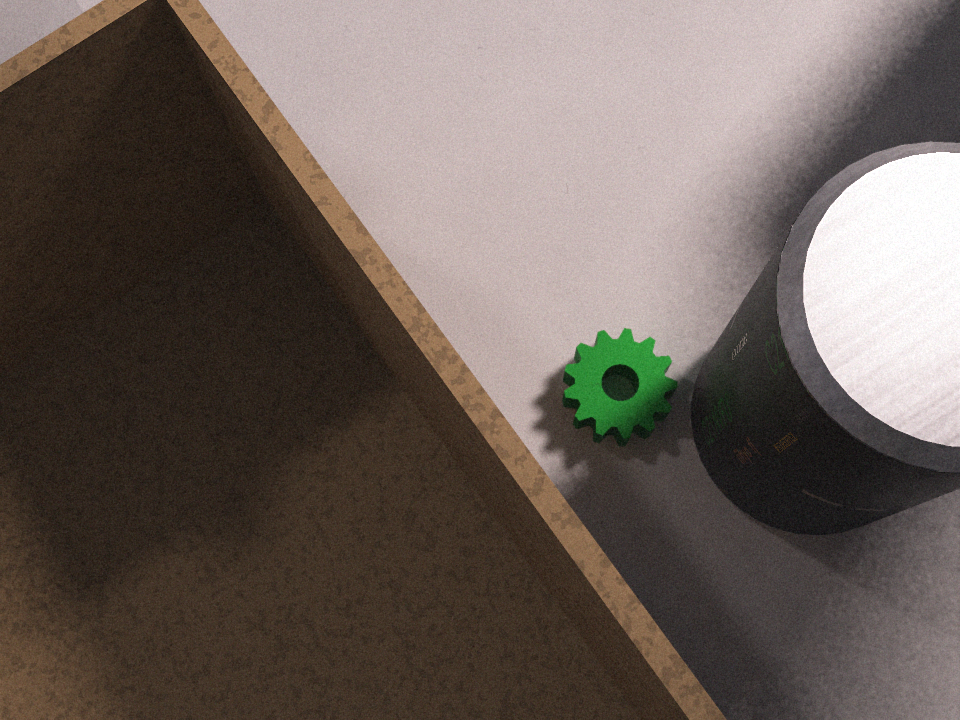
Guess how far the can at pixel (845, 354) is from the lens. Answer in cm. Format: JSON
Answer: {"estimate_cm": 22.7}
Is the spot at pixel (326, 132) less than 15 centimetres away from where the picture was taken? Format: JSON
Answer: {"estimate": false}
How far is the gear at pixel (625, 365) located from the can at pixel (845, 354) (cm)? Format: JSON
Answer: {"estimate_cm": 11.6}
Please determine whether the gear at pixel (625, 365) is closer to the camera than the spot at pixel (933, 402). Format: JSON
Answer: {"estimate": false}
